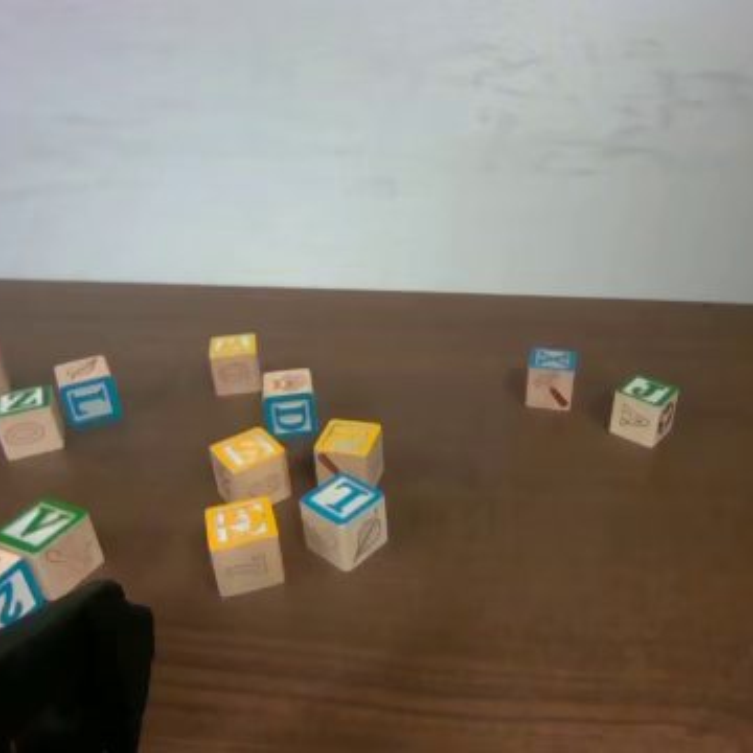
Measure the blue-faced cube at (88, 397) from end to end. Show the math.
Physical size ≈ 4.2 cm
Opposite edges: (79, 359), (95, 422)
Size in pixels = sqrt((95 - 79)^2 + (422 - 359)^2) = 65 px
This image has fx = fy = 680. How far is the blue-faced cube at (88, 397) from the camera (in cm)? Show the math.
Distance from the camera = focal length * physical size / size in pixels = 680 * 4.2 / 65 = 43.9 cm
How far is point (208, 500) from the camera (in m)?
0.373
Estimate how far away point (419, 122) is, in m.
0.557
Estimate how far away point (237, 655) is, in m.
0.287
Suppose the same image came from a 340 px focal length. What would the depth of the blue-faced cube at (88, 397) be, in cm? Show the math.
Distance from the camera = focal length * physical size / size in pixels = 340 * 4.2 / 65 = 22.0 cm
